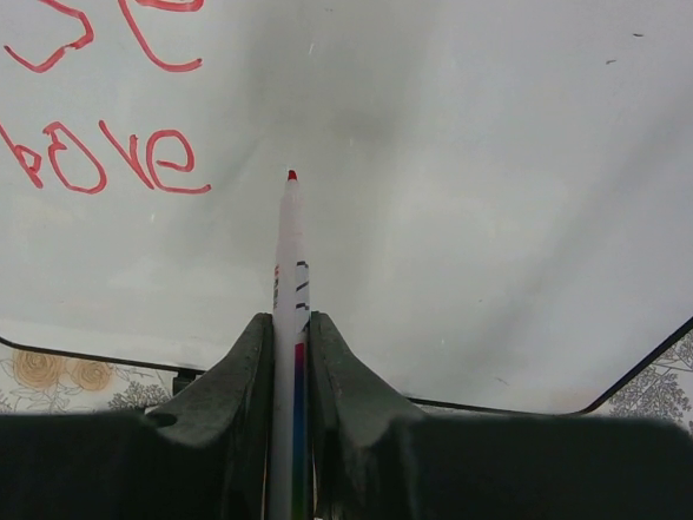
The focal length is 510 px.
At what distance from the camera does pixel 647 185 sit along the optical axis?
0.221 metres

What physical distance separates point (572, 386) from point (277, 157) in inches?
9.83

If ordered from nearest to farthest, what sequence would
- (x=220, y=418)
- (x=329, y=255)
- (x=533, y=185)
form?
(x=220, y=418) → (x=533, y=185) → (x=329, y=255)

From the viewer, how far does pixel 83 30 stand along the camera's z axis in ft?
0.567

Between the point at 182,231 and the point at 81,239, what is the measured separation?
0.056 m

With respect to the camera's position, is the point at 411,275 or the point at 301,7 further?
the point at 411,275

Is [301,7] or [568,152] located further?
[568,152]

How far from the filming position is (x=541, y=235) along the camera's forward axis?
0.243 meters

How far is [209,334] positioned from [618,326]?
0.235 metres

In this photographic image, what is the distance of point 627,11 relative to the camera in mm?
171

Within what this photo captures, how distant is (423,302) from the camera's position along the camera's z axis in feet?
0.928

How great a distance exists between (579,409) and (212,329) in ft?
0.836

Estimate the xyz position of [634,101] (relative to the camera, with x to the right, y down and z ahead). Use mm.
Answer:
(103, -57, 193)

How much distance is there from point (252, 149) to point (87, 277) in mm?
137

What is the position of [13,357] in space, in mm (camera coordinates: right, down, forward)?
(-247, 73, 352)

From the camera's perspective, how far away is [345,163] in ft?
0.705

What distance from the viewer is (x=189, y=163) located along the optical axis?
21.5 centimetres

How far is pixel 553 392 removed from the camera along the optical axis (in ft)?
1.144

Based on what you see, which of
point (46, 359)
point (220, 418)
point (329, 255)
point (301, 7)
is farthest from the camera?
point (46, 359)

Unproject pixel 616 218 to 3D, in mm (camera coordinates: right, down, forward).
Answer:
(117, -18, 235)

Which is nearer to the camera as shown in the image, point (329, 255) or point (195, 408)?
point (195, 408)

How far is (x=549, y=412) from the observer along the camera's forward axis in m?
0.369

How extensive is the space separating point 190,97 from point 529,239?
16.3 centimetres
